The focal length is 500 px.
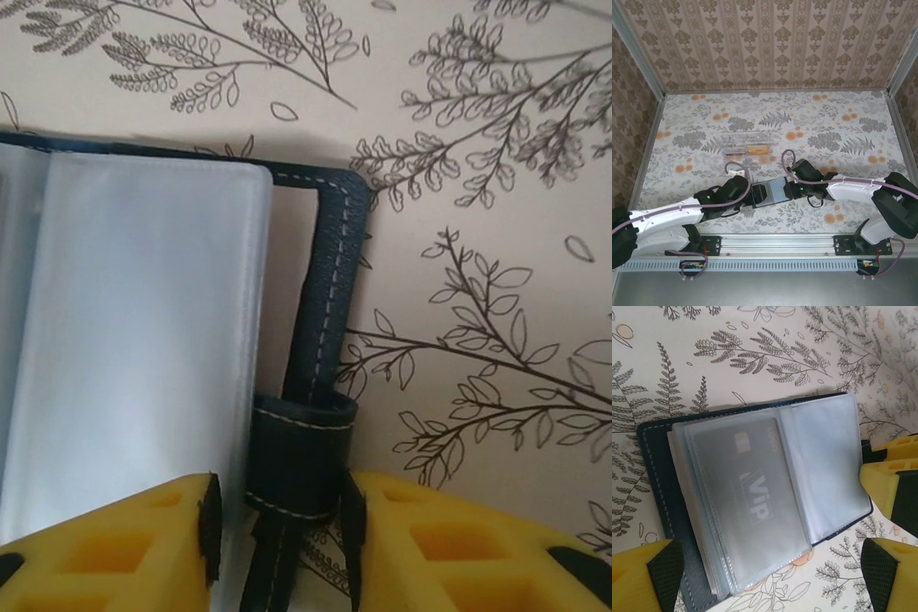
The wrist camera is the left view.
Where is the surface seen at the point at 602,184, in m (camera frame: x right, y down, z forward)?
(0.050, -0.021, 0.086)

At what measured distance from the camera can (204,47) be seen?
0.11 m

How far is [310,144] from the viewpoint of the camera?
100 mm

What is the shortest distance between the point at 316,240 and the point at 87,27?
0.08 meters

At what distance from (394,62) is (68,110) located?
3.05 inches

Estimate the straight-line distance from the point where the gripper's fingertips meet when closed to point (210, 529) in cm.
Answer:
1.6

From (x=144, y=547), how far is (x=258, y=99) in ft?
0.28

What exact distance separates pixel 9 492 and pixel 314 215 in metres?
0.09

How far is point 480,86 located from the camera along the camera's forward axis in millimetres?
92

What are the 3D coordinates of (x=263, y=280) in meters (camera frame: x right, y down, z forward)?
(-0.008, -0.005, 0.091)

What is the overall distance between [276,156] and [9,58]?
79 millimetres

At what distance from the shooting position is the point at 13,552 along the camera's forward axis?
0.205 feet

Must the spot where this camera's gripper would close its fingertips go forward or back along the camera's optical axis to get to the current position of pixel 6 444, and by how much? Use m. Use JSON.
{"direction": "forward", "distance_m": 0.018}

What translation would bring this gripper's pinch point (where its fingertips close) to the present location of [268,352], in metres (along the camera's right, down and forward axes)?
(-0.003, -0.026, 0.006)

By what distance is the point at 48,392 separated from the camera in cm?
10.6

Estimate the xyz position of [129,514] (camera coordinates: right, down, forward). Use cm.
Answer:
(-2.7, 3.1, 7.3)

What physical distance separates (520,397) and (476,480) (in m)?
0.02

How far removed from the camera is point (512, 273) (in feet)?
0.30

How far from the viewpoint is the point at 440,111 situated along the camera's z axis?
0.09 metres

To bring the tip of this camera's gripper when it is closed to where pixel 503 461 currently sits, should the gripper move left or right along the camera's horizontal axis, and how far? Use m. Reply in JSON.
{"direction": "right", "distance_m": 0.040}

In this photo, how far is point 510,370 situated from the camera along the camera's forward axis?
9.0cm

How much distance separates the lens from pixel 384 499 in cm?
7.9
